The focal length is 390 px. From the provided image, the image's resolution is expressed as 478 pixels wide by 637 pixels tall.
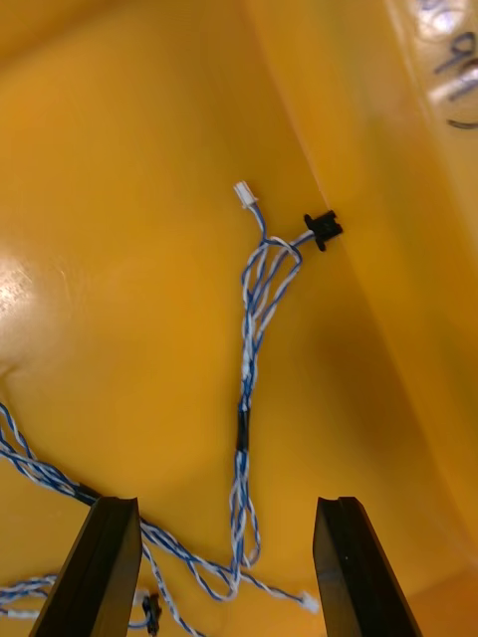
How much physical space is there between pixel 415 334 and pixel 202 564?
0.427 ft

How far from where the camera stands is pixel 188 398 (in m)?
0.15

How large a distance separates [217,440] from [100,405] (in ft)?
0.16

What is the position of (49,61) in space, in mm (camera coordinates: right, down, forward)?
(-60, -86, 130)

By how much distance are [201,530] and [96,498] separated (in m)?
0.05

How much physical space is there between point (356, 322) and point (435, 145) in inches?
3.18

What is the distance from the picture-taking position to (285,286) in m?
0.14

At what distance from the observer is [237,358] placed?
0.15m

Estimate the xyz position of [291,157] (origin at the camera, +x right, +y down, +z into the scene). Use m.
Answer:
(0.022, -0.058, 0.141)

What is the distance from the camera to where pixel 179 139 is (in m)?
0.14

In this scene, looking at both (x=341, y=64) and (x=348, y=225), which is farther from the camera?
(x=348, y=225)

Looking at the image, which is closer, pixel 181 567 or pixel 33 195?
pixel 33 195

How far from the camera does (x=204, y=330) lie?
150 mm

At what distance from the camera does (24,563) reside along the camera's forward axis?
0.536ft

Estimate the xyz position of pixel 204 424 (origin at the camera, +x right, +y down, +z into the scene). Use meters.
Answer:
(-0.010, 0.043, 0.157)

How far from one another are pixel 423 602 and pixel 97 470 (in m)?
0.16

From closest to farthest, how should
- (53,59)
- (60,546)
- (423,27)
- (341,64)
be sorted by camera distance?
(423,27) < (341,64) < (53,59) < (60,546)

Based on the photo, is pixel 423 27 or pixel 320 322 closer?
pixel 423 27

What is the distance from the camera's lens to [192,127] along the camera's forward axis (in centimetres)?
13.6

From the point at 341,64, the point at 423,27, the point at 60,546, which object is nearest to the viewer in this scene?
the point at 423,27

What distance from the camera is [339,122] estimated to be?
114 mm

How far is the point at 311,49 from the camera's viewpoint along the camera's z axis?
10.9 cm

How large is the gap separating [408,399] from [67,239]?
148mm
